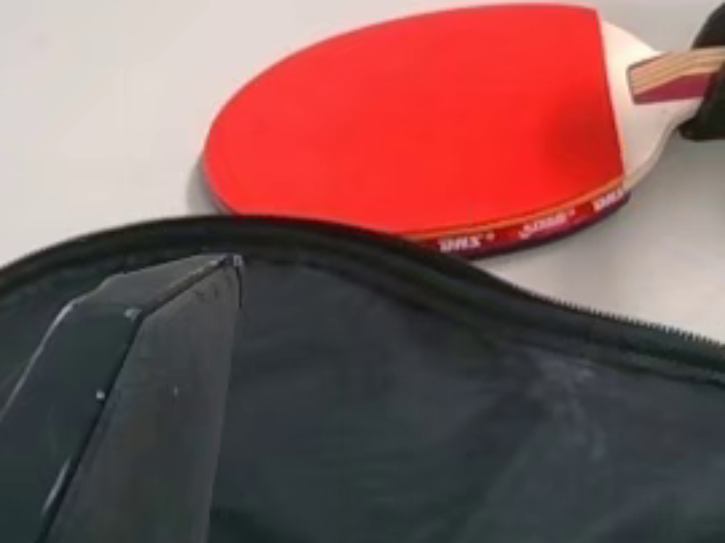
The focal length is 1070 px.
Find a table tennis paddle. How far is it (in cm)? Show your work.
Position in the image: (471, 130)
Edges: (210, 130), (675, 130)
Size in pixels = 675 − 210 = 465 px
Actual size ≈ 16.9 cm
Distance = focal length × actual size / size in pixels = 1070 × 16.9 / 465 = 38.9 cm
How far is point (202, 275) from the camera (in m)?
0.093
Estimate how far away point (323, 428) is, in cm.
26.3
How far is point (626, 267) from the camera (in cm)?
31.6
